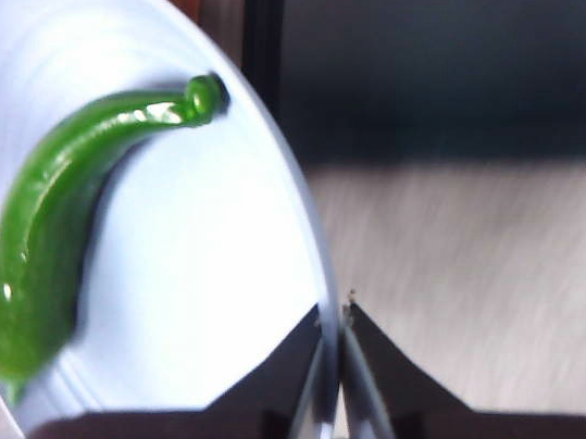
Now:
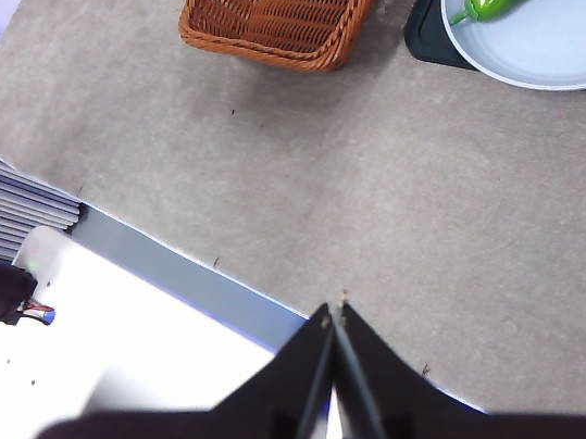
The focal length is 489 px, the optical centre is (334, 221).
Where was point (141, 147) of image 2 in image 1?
hidden
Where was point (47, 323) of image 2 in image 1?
out of view
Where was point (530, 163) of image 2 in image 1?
[464, 310]
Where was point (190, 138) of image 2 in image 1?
hidden
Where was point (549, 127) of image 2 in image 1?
[475, 245]
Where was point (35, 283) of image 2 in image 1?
out of view
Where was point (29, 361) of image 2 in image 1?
out of view
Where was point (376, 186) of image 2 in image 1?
hidden
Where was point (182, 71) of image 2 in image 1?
hidden
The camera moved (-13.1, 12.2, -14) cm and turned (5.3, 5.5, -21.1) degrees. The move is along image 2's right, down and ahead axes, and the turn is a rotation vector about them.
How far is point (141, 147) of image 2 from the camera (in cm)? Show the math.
Same point in image 1: hidden, so can't triangulate
Depth by eye ≈ 54.8 cm
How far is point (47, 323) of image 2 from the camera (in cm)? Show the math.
Same point in image 1: out of view, so can't triangulate
Depth by eye ≈ 53.2 cm
